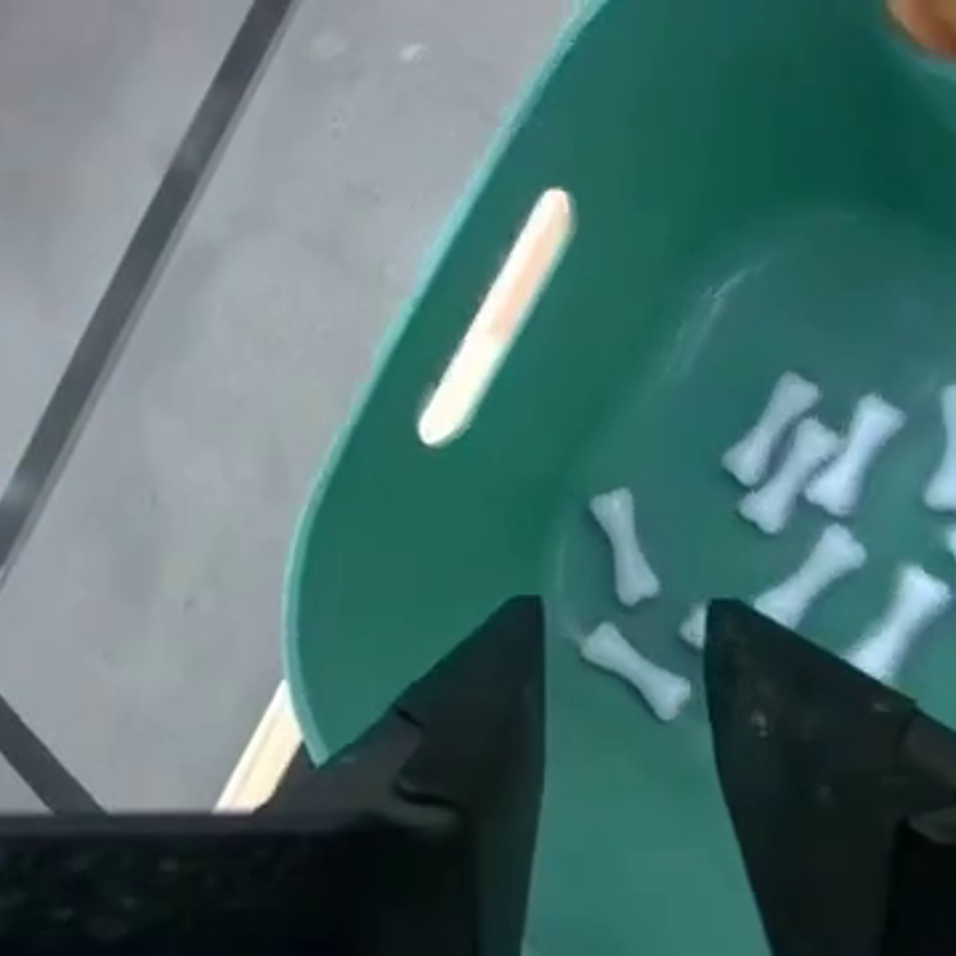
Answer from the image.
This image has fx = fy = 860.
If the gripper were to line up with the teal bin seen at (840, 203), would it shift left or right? right
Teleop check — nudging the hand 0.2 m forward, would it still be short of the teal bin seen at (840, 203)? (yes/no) no
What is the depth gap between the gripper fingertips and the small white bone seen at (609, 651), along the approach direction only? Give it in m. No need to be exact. 0.07
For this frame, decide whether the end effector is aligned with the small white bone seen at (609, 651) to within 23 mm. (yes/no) no
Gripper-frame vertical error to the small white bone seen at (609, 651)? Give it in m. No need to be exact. down 0.04
